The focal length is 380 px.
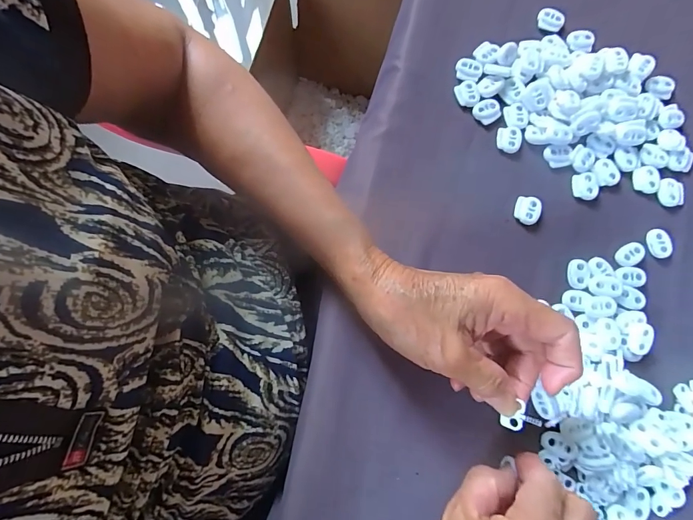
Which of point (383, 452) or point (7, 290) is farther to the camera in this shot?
point (383, 452)

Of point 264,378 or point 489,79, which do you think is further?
point 489,79

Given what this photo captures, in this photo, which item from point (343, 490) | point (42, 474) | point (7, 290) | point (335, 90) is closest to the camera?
point (7, 290)

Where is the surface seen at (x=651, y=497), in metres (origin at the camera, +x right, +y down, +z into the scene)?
(0.206, 0.161, 0.271)

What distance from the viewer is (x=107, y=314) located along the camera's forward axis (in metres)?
0.175

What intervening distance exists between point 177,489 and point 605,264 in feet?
1.108

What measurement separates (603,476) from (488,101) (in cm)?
28.5

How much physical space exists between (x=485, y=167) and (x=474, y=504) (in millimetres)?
235

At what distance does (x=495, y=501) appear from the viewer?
22.9 centimetres

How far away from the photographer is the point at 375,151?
0.317 meters

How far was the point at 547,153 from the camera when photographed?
1.032 feet

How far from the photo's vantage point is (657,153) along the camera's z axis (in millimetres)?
318

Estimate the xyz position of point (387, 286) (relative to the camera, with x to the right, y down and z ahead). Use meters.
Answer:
(0.024, 0.015, 0.227)

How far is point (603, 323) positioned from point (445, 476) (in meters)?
0.156

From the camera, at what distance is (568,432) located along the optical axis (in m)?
0.270

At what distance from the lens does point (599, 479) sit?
0.266 m

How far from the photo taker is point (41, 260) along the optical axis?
0.150m

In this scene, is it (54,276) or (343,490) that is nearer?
(54,276)

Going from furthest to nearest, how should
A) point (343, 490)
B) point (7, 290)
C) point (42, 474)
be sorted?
point (343, 490) > point (42, 474) > point (7, 290)

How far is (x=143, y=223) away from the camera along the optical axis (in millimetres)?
204

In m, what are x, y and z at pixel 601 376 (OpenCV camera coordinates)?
(0.175, 0.080, 0.273)

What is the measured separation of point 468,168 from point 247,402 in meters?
0.245

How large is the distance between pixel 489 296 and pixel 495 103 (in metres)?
0.184
